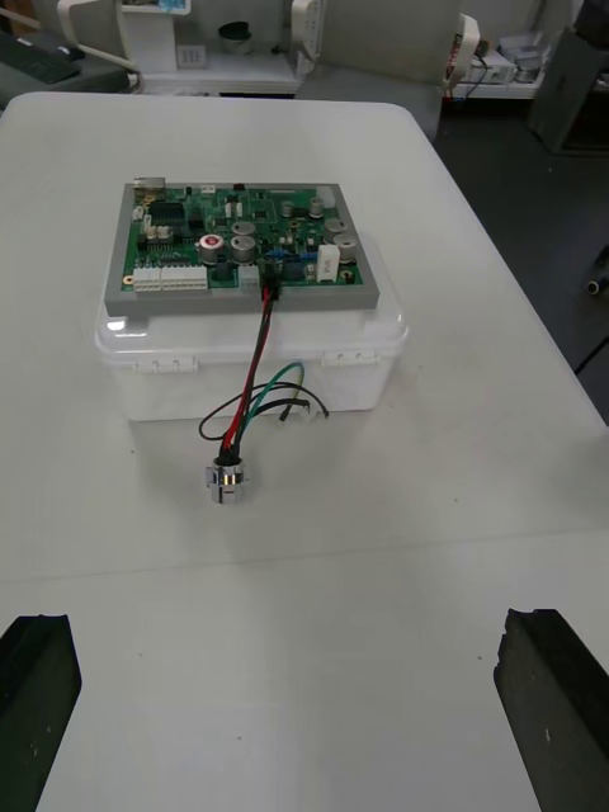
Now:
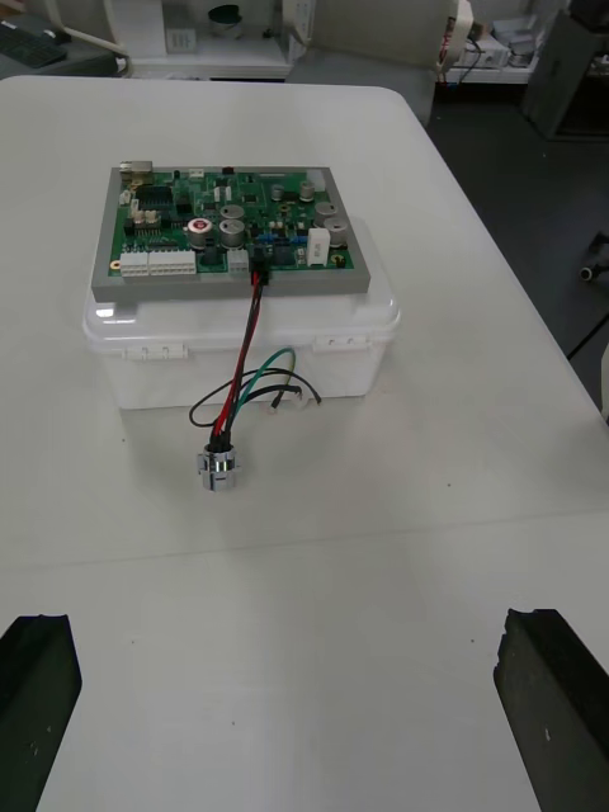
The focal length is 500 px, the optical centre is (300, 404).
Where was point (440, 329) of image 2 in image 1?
[448, 343]
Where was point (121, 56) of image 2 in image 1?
[132, 72]
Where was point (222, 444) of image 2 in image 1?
[231, 458]
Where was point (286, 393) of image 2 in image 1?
[294, 407]
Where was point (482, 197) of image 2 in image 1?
[489, 210]
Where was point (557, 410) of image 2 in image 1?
[565, 425]
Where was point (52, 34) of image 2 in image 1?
[66, 51]
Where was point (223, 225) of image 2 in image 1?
[235, 241]
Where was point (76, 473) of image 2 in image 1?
[86, 485]
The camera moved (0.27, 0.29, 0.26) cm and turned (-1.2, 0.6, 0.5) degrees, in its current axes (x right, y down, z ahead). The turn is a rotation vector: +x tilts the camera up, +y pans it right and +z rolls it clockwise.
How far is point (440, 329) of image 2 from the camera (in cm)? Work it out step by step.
Match in image 1: (448, 343)
Lens distortion: small
Corrected for the turn = (448, 343) rotated by (1.2, -0.6, -0.5) degrees = (442, 331)
Disparity in x = 442 - 440 = 2 px, too small to triangulate
Depth ≈ 56.1 cm
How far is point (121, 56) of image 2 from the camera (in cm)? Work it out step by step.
Match in image 1: (132, 72)
Lens distortion: small
Corrected for the turn = (132, 72) rotated by (1.2, -0.6, -0.5) degrees = (121, 57)
Disparity in y = 57 - 56 = 1 px, too small to triangulate
Depth ≈ 161.9 cm
